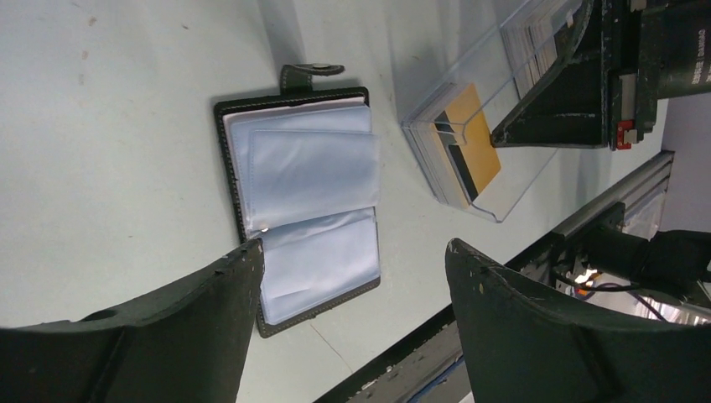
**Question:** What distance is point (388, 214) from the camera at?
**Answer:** The depth is 29.5 centimetres.

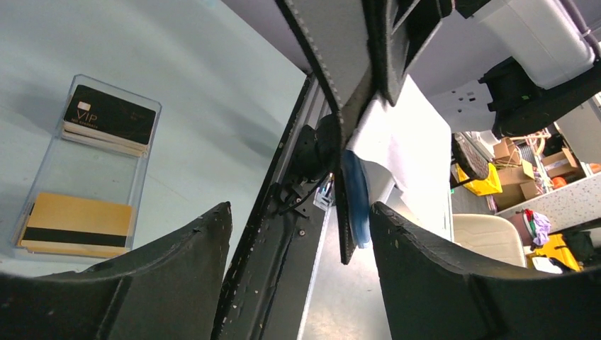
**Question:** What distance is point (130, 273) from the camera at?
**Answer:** The depth is 6.5 centimetres.

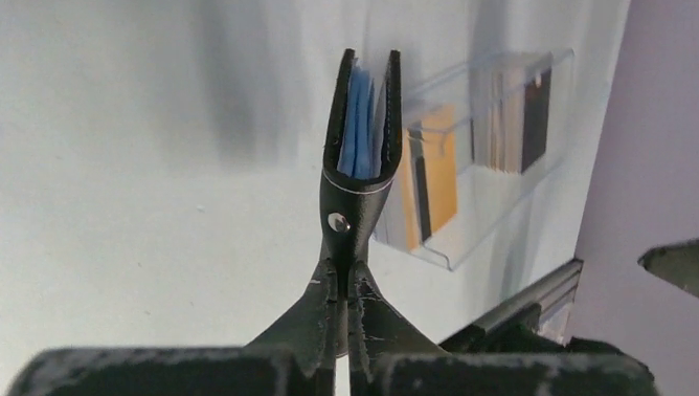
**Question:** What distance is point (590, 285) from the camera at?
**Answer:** The depth is 78.1 centimetres.

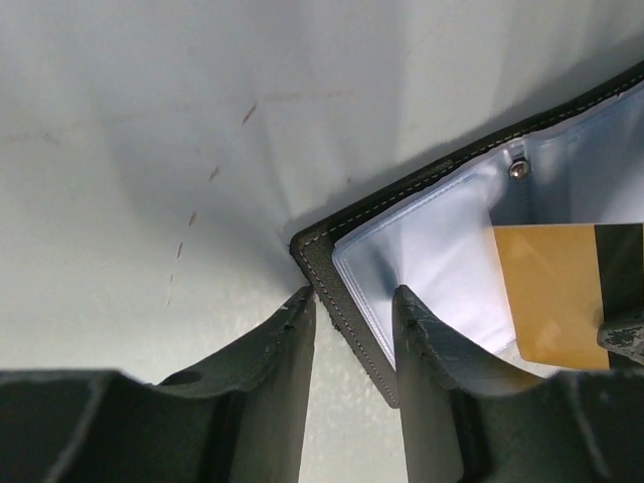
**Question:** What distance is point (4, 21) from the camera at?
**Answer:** The depth is 9.6 centimetres.

